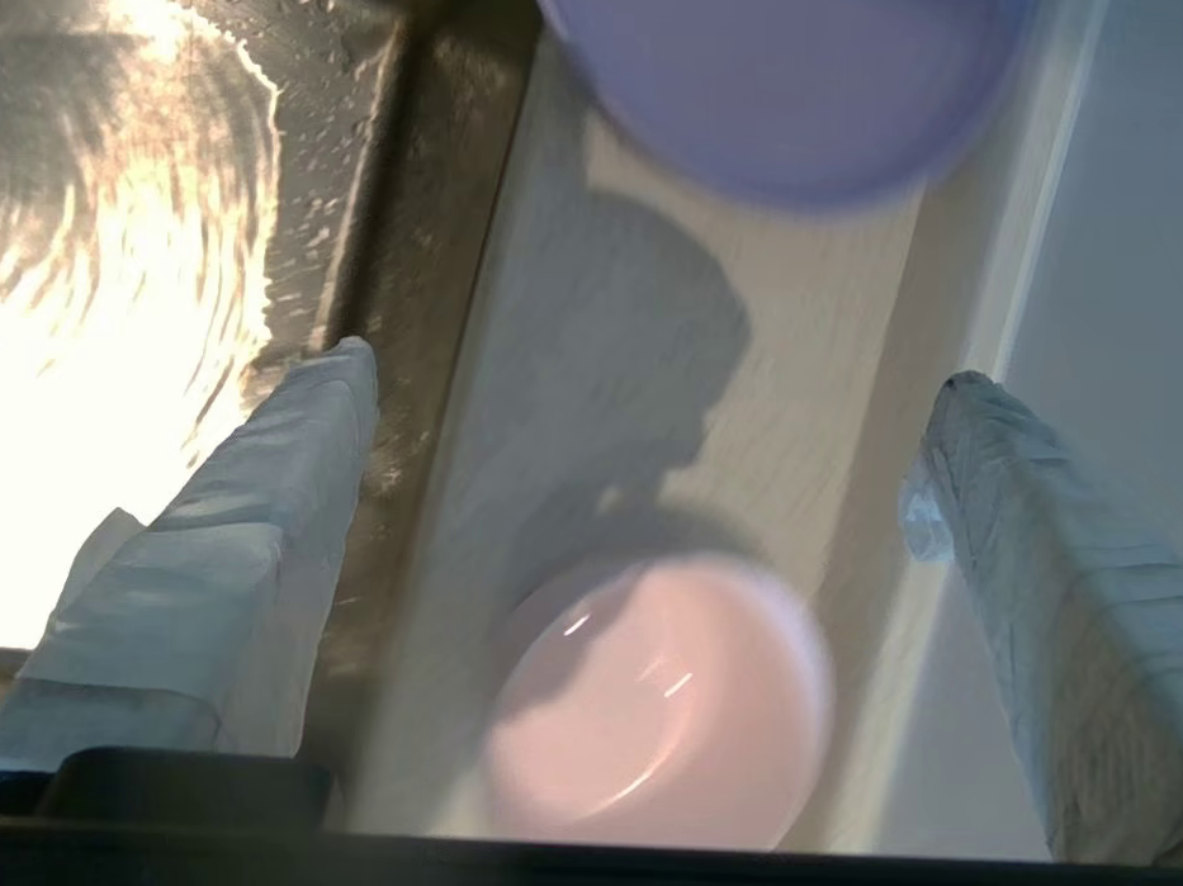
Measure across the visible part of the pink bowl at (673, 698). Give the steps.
True size ≈ 12.3 cm
Opposite edges: (500, 690), (830, 707)
Apparent size = √((830 − 500)² + (707 − 690)²) = 330 px
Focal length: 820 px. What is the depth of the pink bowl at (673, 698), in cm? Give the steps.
Distance from the camera = focal length × true size / apparent size = 820 × 12.3 / 330 = 30.6 cm
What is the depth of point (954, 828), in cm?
28.1
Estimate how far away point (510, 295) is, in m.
0.283
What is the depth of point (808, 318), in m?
0.321
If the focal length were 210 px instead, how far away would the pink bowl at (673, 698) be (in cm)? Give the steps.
Distance from the camera = focal length × true size / apparent size = 210 × 12.3 / 330 = 7.8 cm
